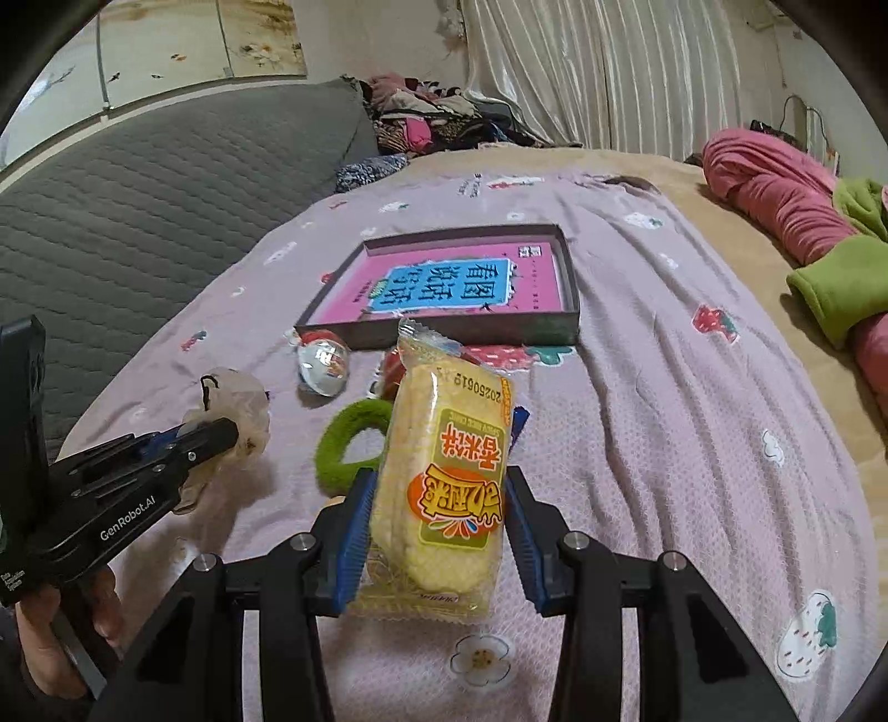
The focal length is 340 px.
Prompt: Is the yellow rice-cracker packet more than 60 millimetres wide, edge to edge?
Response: No

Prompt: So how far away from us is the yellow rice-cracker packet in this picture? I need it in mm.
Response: 94

